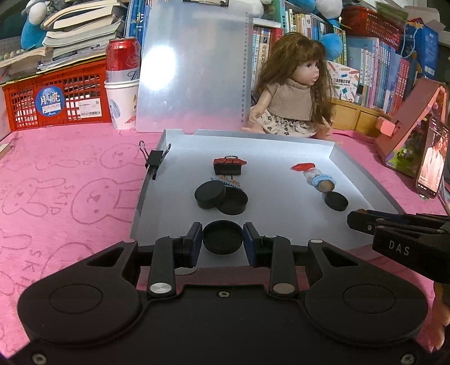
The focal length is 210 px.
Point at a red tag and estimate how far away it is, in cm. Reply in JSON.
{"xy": [230, 161], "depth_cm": 27.5}
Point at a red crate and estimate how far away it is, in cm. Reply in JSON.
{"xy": [56, 98], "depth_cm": 35.8}
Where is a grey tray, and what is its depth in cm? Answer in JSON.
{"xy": [363, 171], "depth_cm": 27.5}
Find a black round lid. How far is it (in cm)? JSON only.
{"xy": [223, 237], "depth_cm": 16.3}
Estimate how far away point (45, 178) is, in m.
0.221
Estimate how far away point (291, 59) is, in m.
0.332
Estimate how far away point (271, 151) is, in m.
0.334
